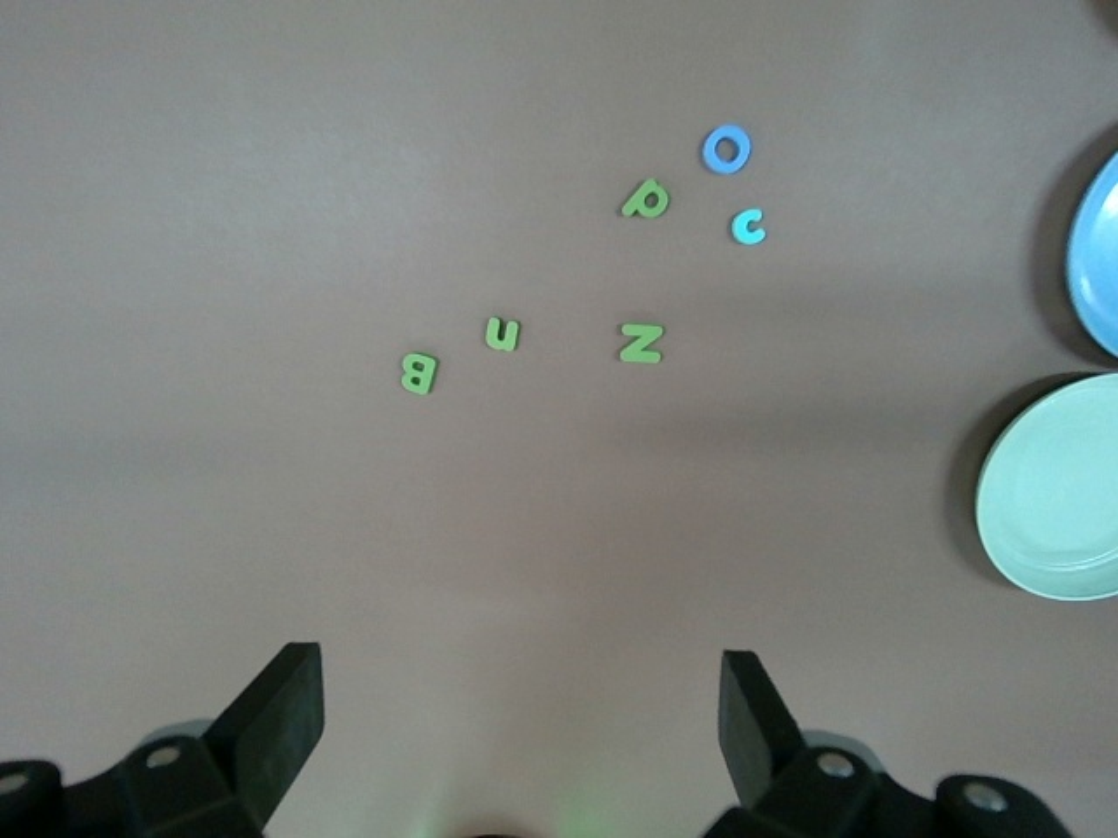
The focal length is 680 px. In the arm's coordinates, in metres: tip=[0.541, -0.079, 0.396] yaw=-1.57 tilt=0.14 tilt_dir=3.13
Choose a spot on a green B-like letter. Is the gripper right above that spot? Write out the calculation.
Green B-like letter: pixel (416, 365)
Going straight down, the gripper lands at: (552, 392)
Offset right in the image ≈ -0.108 m
Offset up in the image ≈ 0.024 m
Image right, in the arm's axes = (cos(yaw), sin(yaw)) = (cos(-1.57), sin(-1.57)) = (0.001, -1.000)
Image up, in the arm's axes = (-sin(yaw), cos(yaw)) = (1.000, 0.001)
Move = offset right × image right + offset up × image up = -0.108 × (0.001, -1.000) + 0.024 × (1.000, 0.001) = (0.024, 0.108) m
New position = tip + move = (0.541, -0.079) + (0.024, 0.108) = (0.565, 0.029) m
Length of the move = √(0.024² + 0.108²) = 0.111 m
Lined up (within 0.02 m)? 0.111 ≥ 0.02, so no
